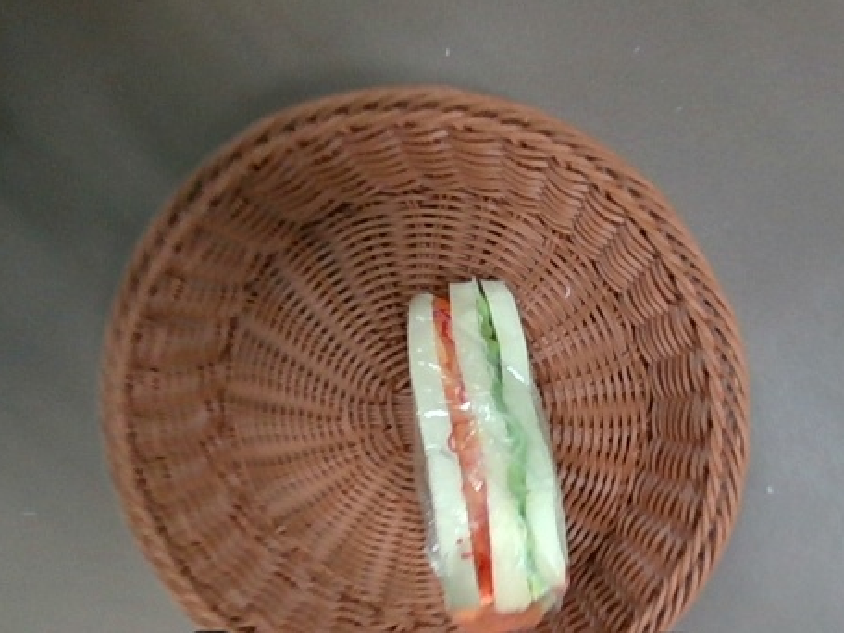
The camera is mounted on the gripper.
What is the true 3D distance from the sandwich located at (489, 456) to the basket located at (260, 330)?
6.1 inches

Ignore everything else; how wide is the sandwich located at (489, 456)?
2.0 inches

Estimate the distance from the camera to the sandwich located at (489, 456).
10.8 inches

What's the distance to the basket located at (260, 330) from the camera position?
14.1 inches

